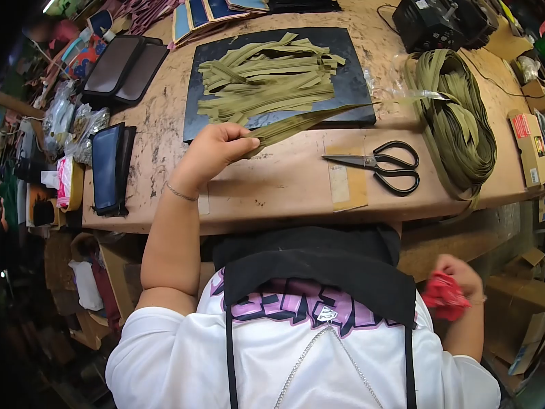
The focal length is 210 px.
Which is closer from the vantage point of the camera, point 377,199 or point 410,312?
point 410,312

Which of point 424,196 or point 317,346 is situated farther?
point 424,196

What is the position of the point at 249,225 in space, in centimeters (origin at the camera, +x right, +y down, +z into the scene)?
(-4.7, 4.3, 42.2)

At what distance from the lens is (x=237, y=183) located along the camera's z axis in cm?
41.3

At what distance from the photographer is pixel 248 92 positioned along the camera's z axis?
383mm

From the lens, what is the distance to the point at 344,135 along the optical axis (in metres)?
0.391

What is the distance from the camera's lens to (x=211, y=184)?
1.372 feet

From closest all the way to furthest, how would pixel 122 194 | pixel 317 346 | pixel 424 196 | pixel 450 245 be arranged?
pixel 317 346 → pixel 424 196 → pixel 122 194 → pixel 450 245

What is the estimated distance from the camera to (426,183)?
14.25 inches

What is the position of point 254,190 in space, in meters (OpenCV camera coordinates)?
(-0.035, -0.027, 0.408)

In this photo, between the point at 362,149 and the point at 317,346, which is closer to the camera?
the point at 317,346

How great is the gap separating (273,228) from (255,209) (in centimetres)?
5.4

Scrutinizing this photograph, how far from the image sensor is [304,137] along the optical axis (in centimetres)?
39.9

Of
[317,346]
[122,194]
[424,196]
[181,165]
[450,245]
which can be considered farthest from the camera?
[450,245]

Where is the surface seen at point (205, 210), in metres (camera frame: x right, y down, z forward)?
(-0.140, 0.012, 0.420)

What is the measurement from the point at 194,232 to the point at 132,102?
0.469 meters

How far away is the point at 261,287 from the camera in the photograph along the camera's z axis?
0.746 feet

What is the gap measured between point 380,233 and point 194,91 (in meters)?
0.544

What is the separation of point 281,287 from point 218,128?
22.4 centimetres

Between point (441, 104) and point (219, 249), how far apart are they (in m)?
0.609

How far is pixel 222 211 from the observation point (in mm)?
415

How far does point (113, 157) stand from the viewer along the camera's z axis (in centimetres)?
41.7

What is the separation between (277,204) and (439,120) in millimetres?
388
